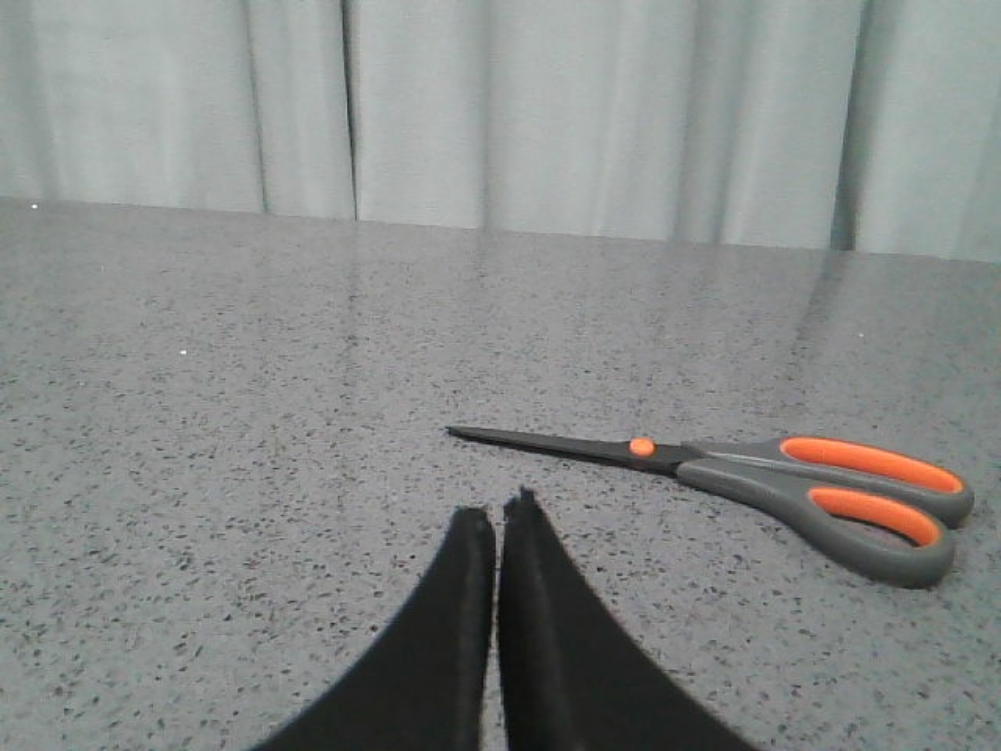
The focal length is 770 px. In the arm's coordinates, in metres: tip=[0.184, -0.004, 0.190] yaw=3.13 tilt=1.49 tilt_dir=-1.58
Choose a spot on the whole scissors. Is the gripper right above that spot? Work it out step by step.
Whole scissors: pixel (735, 479)
Going straight down, the gripper lands: below the image
Gap right in the image ≈ 0.097 m
Gap up in the image ≈ 0.154 m
Image right, in the arm's axes = (cos(yaw), sin(yaw)) = (cos(3.13), sin(3.13)) = (-1.000, 0.012)
Image up, in the arm's axes = (-sin(yaw), cos(yaw)) = (-0.012, -1.000)
Move = gap right × image right + gap up × image up = 0.097 × (-1.000, 0.012) + 0.154 × (-0.012, -1.000) = (-0.099, -0.153) m
Goal = tip + move = (0.184, -0.004) + (-0.099, -0.153) = (0.085, -0.157) m
Distance to move = √((-0.099)² + (-0.153)²) = 0.182 m
Lined up (within 0.02 m)? 0.182 ≥ 0.02, so no
